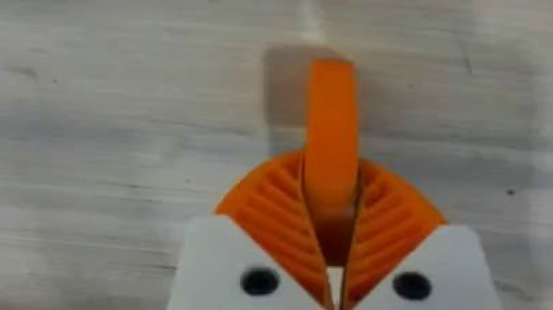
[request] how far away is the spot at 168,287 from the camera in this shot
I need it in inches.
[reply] 12.9 in
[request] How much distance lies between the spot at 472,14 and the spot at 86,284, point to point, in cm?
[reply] 27.4 cm
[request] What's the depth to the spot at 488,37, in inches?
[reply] 8.8 in
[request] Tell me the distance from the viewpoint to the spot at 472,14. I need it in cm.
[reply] 21.7 cm
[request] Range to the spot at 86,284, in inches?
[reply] 12.9 in
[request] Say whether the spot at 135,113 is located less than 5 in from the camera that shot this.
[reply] no
